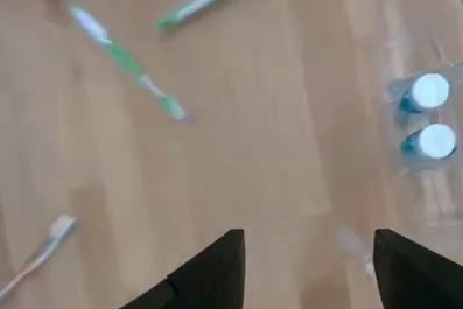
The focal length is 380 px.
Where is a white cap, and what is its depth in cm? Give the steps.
Position in the image: (432, 86)
Opposite edges: (417, 104), (443, 78)
Size in the image = √((443 − 417)² + (104 − 78)²) = 37 px
Real size ≈ 2.3 cm
Depth = focal length × real size / size in the image = 380 × 2.3 / 37 = 23.6 cm
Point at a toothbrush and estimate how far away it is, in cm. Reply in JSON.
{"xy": [89, 25], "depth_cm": 39.5}
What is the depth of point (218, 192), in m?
0.377
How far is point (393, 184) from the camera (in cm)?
34.1
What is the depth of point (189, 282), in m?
0.071
